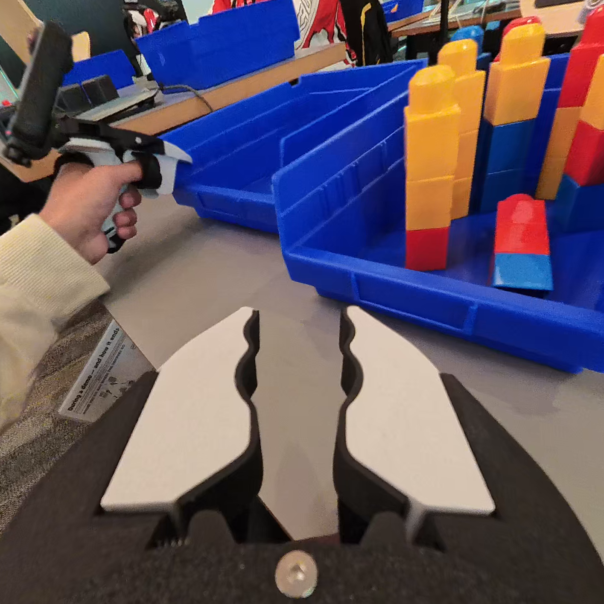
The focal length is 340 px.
dist point 590,191 to the wooden desk near 255,82: 67.6 cm.
nearest to cam (point 94,433|the wooden desk near 255,82): Point 94,433.
point 348,243 z distance from camera: 32.2 cm.
sensor-to-point 590,191 distance: 27.3 cm.
distant one of point 452,2, point 337,175: Point 452,2.
point 325,3 z distance from camera: 121.1 cm.
point 94,433 → point 348,243 length: 27.6 cm.
